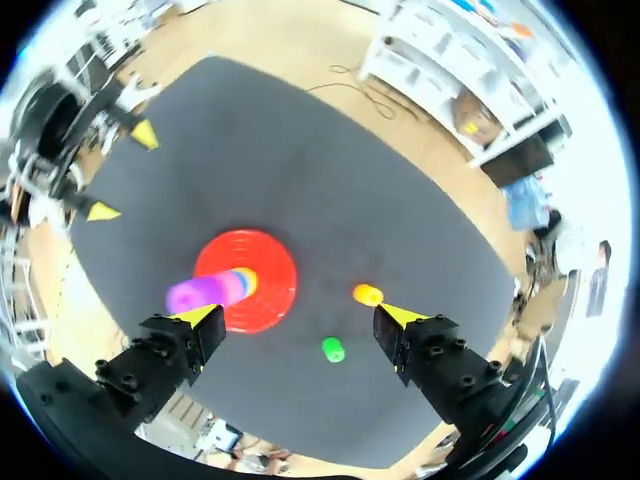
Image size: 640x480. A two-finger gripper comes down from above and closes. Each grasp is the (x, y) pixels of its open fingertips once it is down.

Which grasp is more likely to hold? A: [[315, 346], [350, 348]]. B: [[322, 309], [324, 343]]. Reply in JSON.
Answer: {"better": "A", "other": "finger_hits_object"}

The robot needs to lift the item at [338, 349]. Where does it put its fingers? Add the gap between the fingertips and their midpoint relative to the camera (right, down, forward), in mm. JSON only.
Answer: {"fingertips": [[314, 357], [351, 340]], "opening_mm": 67, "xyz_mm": [42, 191, 309]}

